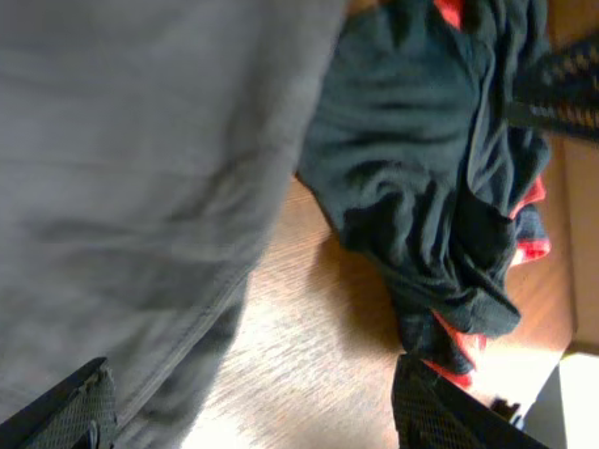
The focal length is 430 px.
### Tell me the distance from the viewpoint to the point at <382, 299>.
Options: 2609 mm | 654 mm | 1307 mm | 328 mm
328 mm

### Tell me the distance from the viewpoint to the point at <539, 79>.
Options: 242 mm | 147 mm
242 mm

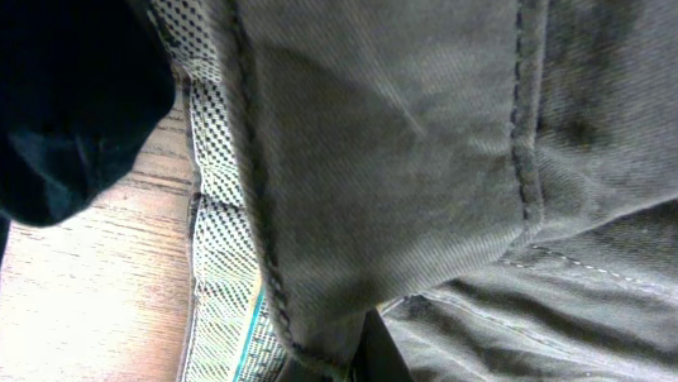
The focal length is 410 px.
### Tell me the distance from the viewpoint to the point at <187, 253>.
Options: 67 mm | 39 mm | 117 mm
117 mm

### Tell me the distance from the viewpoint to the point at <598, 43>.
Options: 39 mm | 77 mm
77 mm

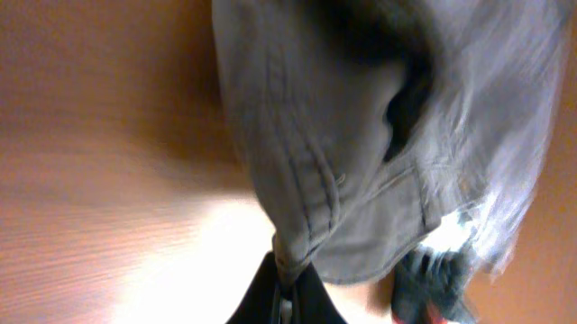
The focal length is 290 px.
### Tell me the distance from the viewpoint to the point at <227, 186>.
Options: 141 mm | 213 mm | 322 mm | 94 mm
141 mm

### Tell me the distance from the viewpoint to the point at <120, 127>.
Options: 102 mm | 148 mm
102 mm

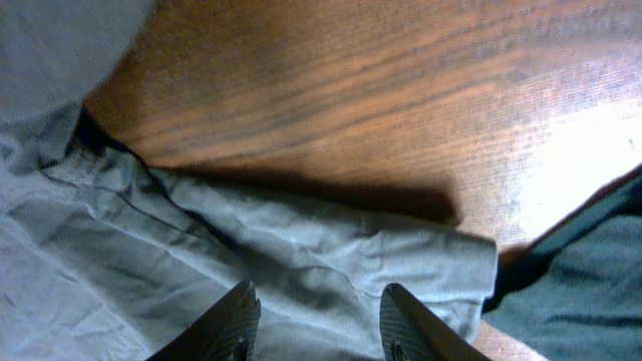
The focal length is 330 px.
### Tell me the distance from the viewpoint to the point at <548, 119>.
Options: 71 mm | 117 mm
117 mm

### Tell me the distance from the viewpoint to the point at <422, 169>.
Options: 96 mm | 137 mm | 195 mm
137 mm

